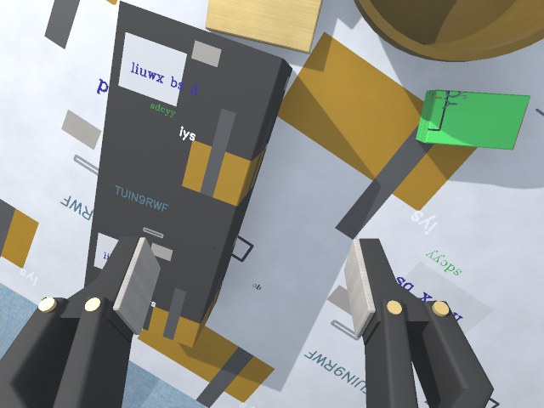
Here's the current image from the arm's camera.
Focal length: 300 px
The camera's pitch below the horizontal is 69°.
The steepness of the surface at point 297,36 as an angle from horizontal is 0°.
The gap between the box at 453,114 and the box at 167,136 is 4.0 in.
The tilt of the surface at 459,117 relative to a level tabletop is 0°.
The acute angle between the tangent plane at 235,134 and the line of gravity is 90°.
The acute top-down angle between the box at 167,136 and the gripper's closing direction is 72°.
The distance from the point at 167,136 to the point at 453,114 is 7.7 in.
